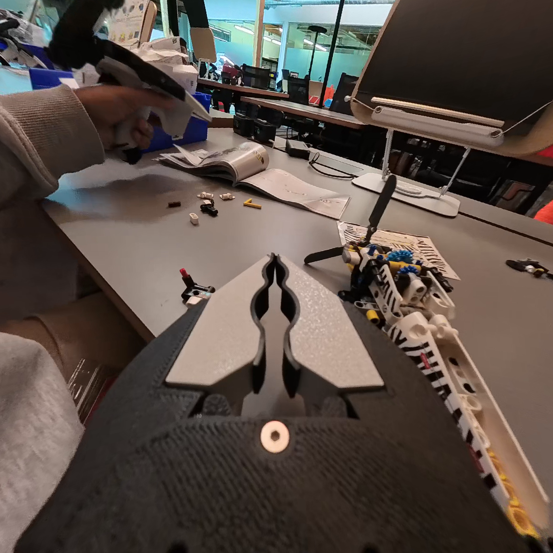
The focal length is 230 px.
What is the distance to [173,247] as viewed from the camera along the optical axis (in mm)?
247

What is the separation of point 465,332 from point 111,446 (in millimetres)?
267

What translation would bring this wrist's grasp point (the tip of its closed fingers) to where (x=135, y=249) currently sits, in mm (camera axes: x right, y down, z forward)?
(-142, -12, 81)

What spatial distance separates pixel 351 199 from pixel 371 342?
0.430 meters

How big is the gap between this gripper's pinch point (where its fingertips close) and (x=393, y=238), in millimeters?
263

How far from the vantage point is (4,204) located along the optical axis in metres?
0.251

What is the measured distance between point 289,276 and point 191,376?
6.1 centimetres

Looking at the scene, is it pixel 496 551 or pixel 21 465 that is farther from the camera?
pixel 21 465

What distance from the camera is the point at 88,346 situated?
0.247 meters

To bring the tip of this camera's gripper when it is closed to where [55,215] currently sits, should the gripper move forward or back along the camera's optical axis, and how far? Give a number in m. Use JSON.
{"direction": "forward", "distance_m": 0.106}

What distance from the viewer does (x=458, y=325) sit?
0.720ft

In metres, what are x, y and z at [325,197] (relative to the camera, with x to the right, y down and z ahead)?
(0.091, -0.148, 0.433)

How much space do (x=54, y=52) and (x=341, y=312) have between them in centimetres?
41.2

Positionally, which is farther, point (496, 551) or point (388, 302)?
point (388, 302)

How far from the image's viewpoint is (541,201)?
1.792 m

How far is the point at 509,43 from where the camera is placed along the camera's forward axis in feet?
1.137

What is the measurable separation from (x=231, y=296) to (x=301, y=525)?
70mm

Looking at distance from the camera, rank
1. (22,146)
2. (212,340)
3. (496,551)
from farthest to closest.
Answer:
(22,146) → (212,340) → (496,551)

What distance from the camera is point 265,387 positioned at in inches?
5.82

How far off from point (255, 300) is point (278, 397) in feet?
0.270

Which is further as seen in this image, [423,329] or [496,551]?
[423,329]

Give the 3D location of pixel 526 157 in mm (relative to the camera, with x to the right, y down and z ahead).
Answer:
(1292, -614, 1199)

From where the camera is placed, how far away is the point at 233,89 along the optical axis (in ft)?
6.947

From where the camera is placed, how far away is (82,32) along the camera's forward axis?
10.19 inches

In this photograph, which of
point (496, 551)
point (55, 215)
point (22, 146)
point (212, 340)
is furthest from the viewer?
point (55, 215)

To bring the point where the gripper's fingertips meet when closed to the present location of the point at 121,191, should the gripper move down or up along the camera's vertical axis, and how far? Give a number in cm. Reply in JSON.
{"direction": "up", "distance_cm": 10.7}

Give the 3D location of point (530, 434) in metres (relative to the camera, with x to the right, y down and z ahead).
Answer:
(0.165, 0.102, 0.150)
